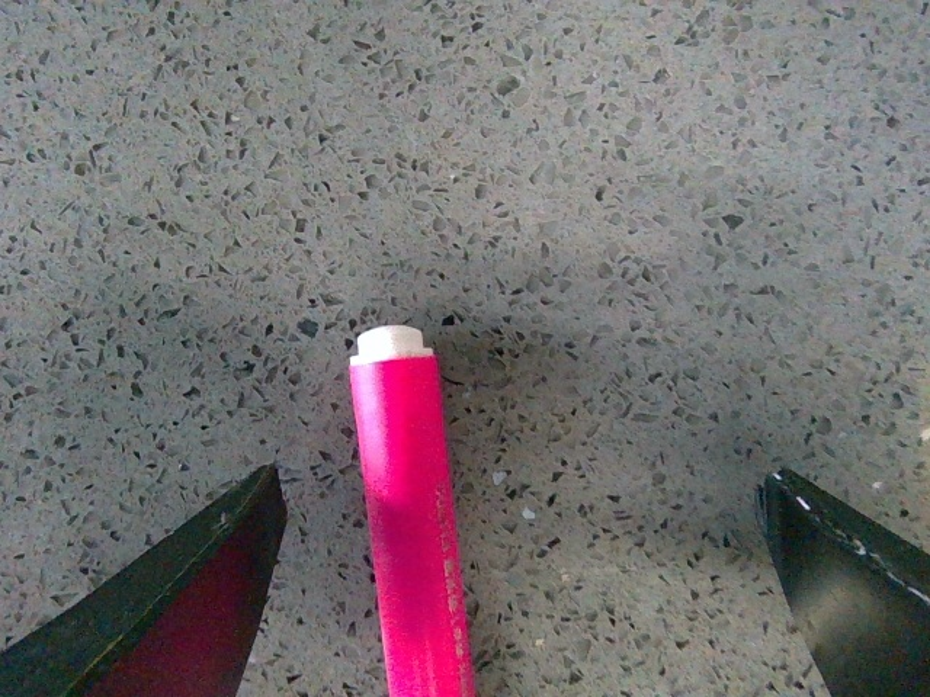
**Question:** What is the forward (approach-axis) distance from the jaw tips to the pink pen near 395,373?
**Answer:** Around 0.7 centimeters

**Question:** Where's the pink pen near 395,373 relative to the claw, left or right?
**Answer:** Left

